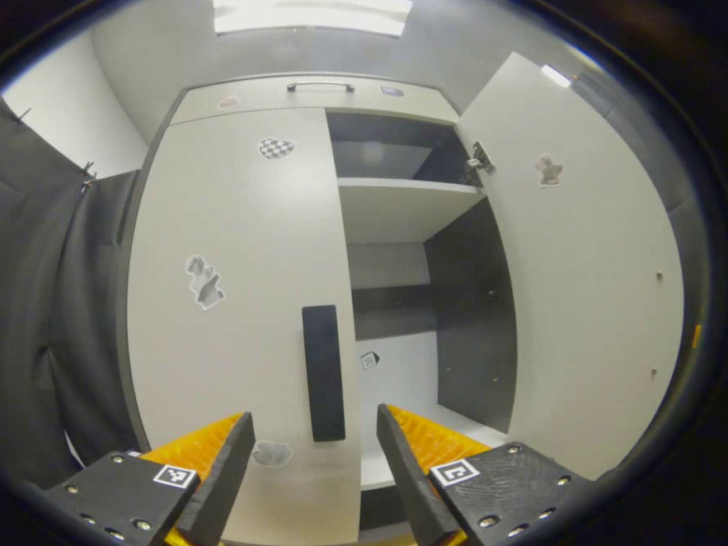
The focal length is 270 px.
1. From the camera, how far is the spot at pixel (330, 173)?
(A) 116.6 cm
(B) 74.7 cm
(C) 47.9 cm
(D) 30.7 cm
(D) 30.7 cm
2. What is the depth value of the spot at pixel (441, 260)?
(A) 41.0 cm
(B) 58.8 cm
(B) 58.8 cm
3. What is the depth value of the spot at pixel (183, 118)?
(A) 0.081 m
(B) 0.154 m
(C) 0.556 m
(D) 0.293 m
(D) 0.293 m
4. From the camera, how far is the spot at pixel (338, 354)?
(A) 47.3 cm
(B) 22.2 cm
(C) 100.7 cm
(B) 22.2 cm
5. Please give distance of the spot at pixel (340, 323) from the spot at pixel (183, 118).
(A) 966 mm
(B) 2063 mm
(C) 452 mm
(C) 452 mm
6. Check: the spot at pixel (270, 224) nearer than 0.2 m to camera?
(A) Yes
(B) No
(B) No
